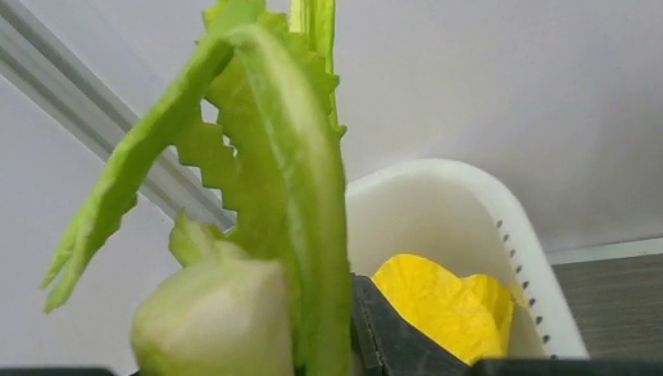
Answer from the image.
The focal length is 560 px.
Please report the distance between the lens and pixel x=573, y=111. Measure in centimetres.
36
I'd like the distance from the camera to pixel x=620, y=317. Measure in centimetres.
43
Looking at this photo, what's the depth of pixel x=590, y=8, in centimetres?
30
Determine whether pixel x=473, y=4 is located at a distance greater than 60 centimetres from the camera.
No
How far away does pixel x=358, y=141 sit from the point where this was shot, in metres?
0.41
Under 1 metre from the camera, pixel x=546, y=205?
Yes
